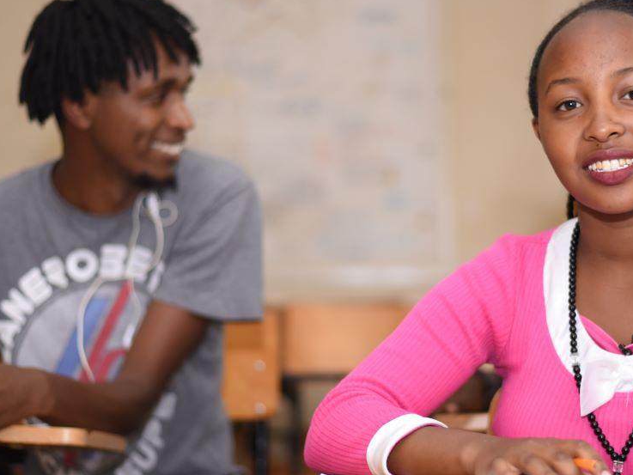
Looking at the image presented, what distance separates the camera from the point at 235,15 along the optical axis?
526 centimetres

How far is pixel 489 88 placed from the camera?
5157mm

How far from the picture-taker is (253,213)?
82.9 inches

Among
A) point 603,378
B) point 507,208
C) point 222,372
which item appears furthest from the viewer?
point 507,208

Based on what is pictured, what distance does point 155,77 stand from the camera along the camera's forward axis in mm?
2148

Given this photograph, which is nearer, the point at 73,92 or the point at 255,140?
the point at 73,92

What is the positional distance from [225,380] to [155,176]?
1.06 meters

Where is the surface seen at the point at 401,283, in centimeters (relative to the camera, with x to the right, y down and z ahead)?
(40, 21, 516)

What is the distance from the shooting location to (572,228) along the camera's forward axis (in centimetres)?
146

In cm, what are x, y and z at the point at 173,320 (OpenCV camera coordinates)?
(-25, 15, 196)

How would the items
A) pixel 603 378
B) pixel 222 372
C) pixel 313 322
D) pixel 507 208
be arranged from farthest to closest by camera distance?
pixel 507 208, pixel 313 322, pixel 222 372, pixel 603 378

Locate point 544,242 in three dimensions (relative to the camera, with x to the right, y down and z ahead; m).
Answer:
(0.31, 0.01, 1.46)

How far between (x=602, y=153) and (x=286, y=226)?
390 cm

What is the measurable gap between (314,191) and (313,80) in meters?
0.53

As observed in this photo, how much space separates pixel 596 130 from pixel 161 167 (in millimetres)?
1010

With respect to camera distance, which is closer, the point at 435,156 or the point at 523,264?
the point at 523,264

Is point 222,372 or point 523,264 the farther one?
point 222,372

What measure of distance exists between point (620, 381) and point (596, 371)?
3cm

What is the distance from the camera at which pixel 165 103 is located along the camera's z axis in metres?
2.15

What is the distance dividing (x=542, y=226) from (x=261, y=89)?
146 centimetres

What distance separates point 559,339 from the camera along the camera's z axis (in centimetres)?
134

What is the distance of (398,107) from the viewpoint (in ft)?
17.1

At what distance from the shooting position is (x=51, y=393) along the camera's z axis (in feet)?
5.62
